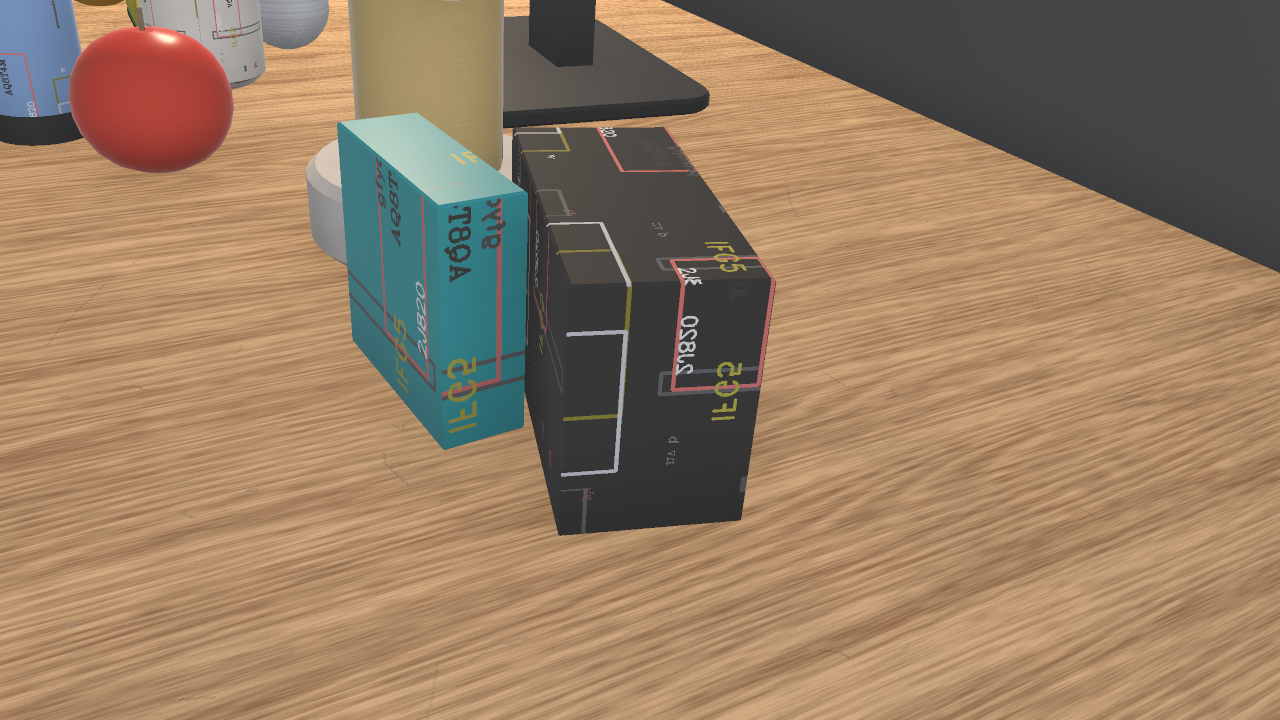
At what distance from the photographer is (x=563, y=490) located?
0.31 m

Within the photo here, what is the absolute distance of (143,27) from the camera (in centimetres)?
50.6

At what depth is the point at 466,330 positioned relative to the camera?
0.33 metres

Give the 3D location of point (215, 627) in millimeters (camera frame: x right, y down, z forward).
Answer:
(-108, 68, 277)

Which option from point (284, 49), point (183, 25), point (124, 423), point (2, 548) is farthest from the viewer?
point (284, 49)

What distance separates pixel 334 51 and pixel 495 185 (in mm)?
474

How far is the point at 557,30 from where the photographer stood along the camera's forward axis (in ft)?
2.29

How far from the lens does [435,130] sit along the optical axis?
362 mm

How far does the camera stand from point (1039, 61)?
2.030 ft

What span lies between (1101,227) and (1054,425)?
0.21 metres

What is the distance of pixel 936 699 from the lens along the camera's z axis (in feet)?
0.90

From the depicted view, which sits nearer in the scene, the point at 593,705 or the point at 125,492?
the point at 593,705

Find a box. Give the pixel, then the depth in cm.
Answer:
[637,331], 28.7 cm

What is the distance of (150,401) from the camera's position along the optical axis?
14.26 inches

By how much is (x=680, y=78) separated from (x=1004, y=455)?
41.0 centimetres

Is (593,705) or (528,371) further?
(528,371)

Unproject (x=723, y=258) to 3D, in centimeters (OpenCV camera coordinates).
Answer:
(2.3, -2.8, 29.6)

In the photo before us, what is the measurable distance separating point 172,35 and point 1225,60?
0.50 m
